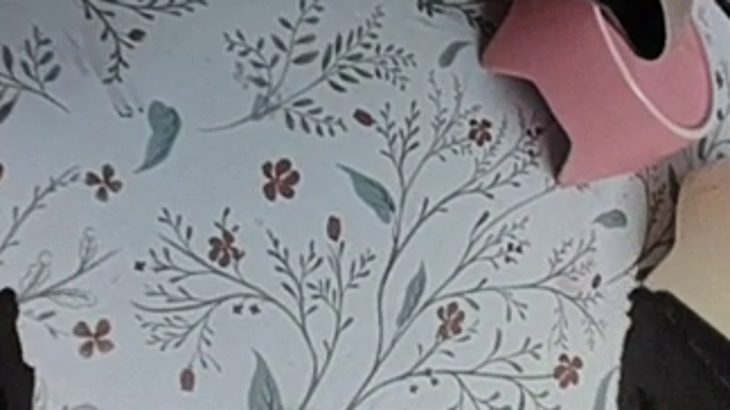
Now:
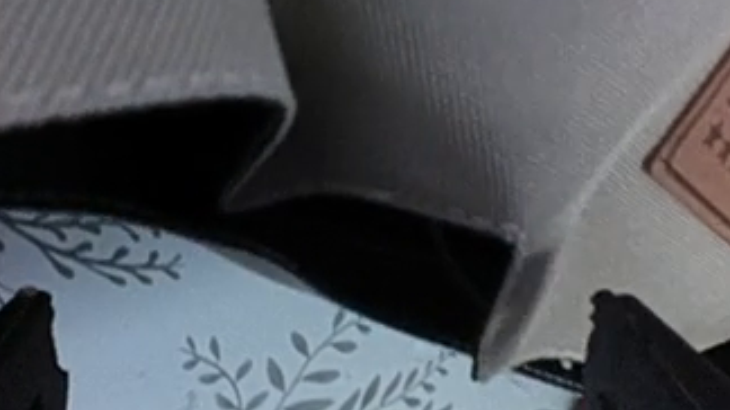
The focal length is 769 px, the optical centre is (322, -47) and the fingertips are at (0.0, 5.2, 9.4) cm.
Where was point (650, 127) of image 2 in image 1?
out of view
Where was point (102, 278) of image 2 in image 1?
[168, 14]
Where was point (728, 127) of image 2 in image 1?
out of view
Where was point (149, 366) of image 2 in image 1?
[209, 53]
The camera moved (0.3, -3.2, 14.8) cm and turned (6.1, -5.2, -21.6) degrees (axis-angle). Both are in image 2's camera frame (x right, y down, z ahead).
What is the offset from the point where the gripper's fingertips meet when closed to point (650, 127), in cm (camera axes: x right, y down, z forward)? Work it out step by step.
In image 1: out of view, so can't triangulate
Estimated depth ≈ 9.7 cm
Right of the camera ≈ 4.5 cm
Down from the camera ≈ 2.4 cm
Offset = (right, down, depth) − fingertips = (4.5, 2.4, 9.7) − (0.0, 5.2, 9.4) = (4.5, -2.8, 0.3) cm
Is that point where the fingertips would close? no
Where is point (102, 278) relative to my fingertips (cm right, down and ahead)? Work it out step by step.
In image 1: (168, 14)
Lens distortion: too large to triangulate
Estimated depth ≈ 14.7 cm
Right of the camera ≈ -4.6 cm
Down from the camera ≈ 6.8 cm
Offset = (right, down, depth) − fingertips = (-4.6, 6.8, 14.7) − (0.0, 5.2, 9.4) = (-4.6, 1.6, 5.3) cm
Is that point where the fingertips would close? no
